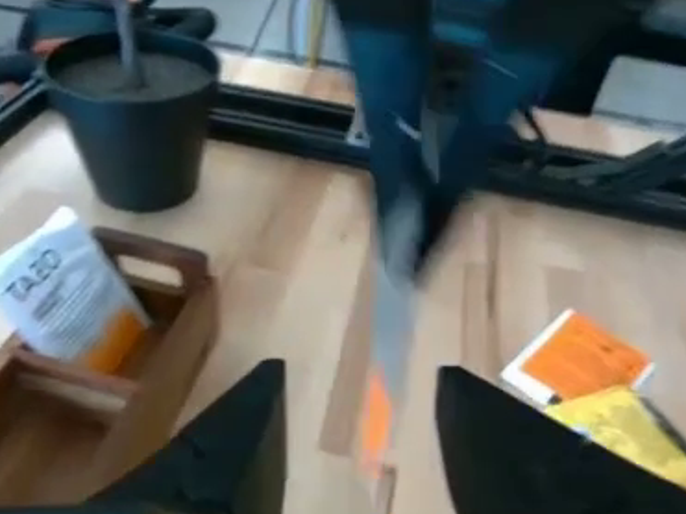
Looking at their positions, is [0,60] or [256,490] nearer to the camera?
[256,490]

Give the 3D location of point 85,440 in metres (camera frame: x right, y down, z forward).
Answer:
(-0.129, 0.092, 0.289)

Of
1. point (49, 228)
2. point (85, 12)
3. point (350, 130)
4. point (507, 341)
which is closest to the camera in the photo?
point (49, 228)

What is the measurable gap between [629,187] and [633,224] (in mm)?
32

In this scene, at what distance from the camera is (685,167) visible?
1.559ft

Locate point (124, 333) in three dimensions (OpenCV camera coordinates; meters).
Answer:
(-0.121, 0.042, 0.323)

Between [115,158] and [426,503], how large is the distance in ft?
0.967

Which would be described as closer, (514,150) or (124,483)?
(124,483)

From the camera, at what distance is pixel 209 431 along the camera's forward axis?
7.5 cm

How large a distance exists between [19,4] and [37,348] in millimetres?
3278

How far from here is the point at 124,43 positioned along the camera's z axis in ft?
1.319

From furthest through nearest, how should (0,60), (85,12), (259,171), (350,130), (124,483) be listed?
(0,60) > (85,12) > (350,130) > (259,171) > (124,483)

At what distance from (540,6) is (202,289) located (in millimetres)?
249

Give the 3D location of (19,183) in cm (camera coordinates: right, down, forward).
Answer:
(-25.0, -5.6, 45.3)

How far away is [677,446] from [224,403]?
0.332 m

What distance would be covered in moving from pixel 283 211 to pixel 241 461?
0.403 metres

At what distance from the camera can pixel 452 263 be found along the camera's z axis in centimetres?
44.0

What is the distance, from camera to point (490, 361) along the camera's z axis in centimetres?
37.2

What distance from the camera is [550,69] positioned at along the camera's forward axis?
0.370 ft

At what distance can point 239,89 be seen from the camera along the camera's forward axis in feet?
1.874

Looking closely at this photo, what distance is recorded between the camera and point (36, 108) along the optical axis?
1.727 ft

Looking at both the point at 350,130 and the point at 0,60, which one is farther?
the point at 0,60

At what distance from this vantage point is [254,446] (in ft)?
0.233
